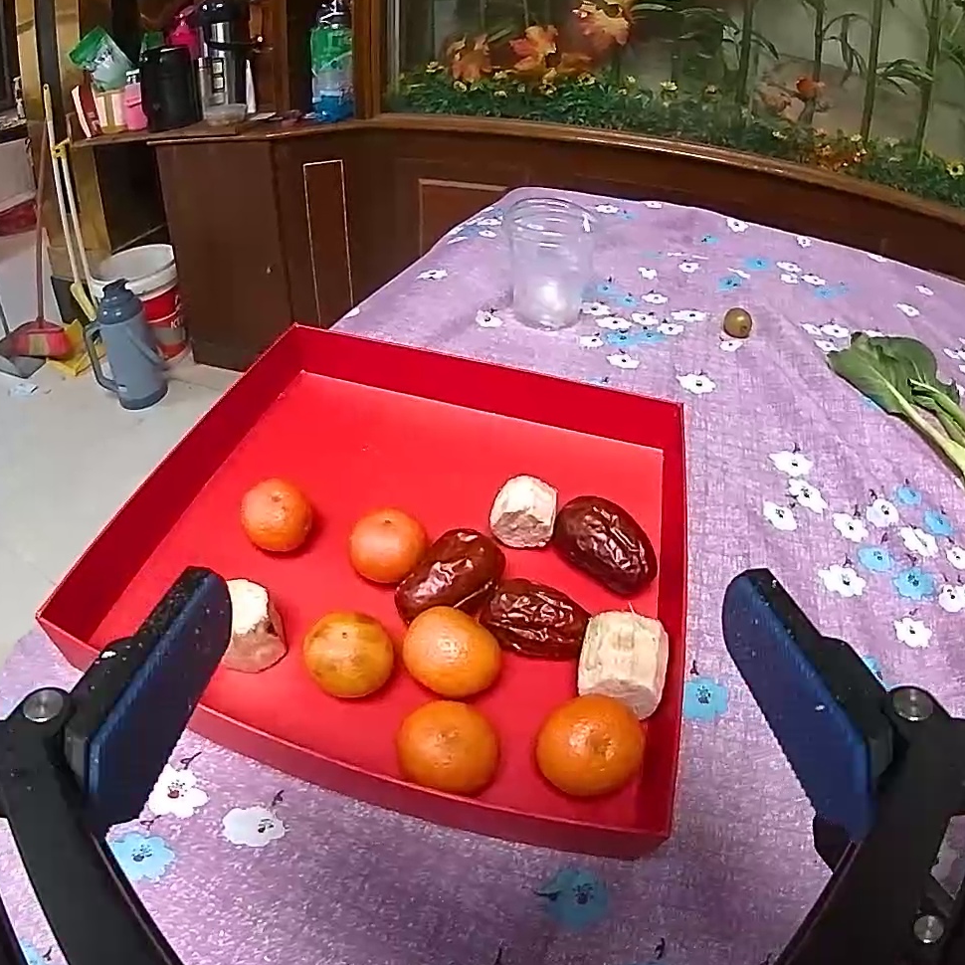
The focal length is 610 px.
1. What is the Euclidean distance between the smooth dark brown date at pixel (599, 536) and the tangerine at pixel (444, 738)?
Approximately 11.5 cm
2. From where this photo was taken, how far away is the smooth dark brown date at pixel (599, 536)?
Approximately 25.6 cm
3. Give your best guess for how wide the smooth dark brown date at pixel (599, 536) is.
Approximately 3.2 cm
